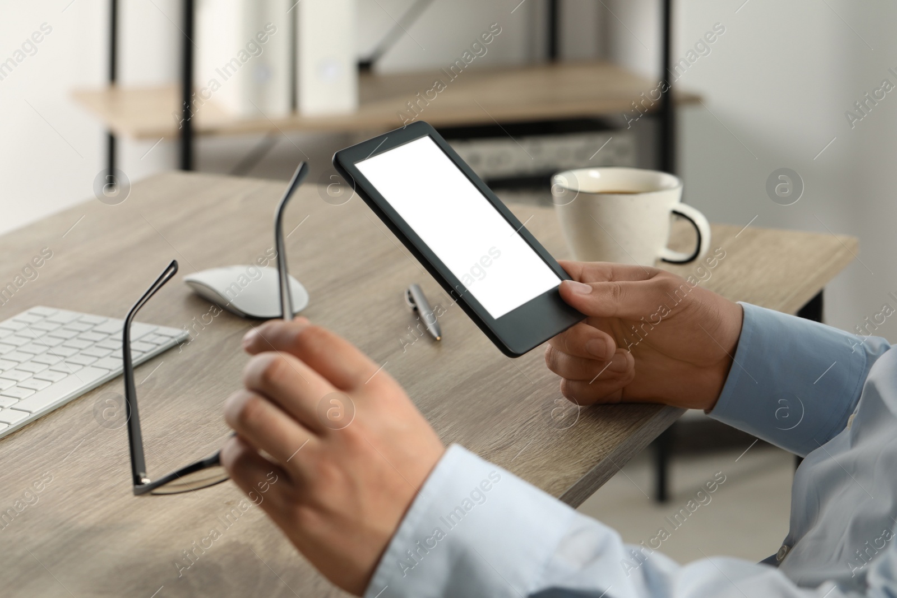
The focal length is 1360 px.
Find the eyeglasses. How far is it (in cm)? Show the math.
Position in the image: (135, 439)
Edge pixels: (138, 493), (303, 162)
Apparent size = √((303 − 138)² + (493 − 162)²) = 370 px
Physical size ≈ 21.2 cm
Depth = focal length × physical size / apparent size = 1360 × 21.2 / 370 = 77.9 cm
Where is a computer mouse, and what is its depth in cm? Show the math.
Position in the image: (246, 291)
Edge pixels: (184, 279), (308, 300)
Apparent size = √((308 − 184)² + (300 − 279)²) = 126 px
Physical size ≈ 9.3 cm
Depth = focal length × physical size / apparent size = 1360 × 9.3 / 126 = 100.4 cm
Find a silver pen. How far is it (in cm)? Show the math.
Position in the image: (424, 310)
Edge pixels: (409, 287), (440, 340)
Apparent size = √((440 − 409)² + (340 − 287)²) = 61 px
Physical size ≈ 4.5 cm
Depth = focal length × physical size / apparent size = 1360 × 4.5 / 61 = 100.3 cm
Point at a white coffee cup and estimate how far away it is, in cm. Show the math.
Position in the image: (623, 216)
Edge pixels: (551, 196), (710, 234)
Apparent size = √((710 − 551)² + (234 − 196)²) = 163 px
Physical size ≈ 12.5 cm
Depth = focal length × physical size / apparent size = 1360 × 12.5 / 163 = 104.3 cm
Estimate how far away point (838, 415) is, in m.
0.92
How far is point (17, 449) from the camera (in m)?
0.83
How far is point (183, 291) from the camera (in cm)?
105.2
